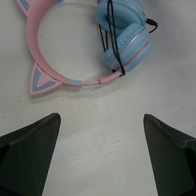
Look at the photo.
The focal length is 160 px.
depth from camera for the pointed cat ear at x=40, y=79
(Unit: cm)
25.1
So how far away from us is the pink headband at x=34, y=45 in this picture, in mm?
257
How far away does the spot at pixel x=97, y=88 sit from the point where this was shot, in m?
0.299
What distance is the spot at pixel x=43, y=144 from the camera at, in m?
0.118
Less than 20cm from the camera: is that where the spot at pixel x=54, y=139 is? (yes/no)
Yes
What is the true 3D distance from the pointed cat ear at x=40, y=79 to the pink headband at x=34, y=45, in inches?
2.2
